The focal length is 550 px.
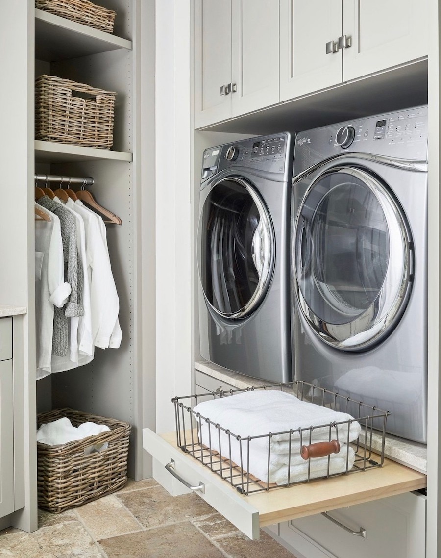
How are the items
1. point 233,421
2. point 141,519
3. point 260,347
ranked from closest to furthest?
1. point 233,421
2. point 260,347
3. point 141,519

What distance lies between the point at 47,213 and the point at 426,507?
190 centimetres

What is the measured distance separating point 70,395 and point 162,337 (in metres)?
0.77

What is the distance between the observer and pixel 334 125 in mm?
1612

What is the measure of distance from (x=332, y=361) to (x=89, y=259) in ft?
4.58

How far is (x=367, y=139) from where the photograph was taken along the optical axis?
1.49m

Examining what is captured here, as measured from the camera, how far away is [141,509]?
95.6 inches

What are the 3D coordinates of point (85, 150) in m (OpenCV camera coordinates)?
(-0.62, -0.59, 2.52)

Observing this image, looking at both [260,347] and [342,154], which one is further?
[260,347]

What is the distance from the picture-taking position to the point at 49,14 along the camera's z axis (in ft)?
7.61

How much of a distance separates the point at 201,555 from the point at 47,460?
788 mm

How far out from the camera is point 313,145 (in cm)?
170

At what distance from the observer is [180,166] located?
2.49 m

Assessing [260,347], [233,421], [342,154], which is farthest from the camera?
[260,347]

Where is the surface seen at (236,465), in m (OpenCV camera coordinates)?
(0.04, 0.45, 1.33)

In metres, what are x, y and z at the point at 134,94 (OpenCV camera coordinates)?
(-0.42, -0.89, 2.66)

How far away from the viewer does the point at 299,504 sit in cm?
112

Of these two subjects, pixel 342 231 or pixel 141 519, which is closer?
pixel 342 231

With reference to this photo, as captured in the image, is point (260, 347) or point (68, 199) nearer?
point (260, 347)

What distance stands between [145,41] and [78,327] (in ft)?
4.66

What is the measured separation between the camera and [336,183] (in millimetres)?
1605

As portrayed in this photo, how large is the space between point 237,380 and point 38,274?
41.4 inches

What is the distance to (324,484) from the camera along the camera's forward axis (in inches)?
48.7
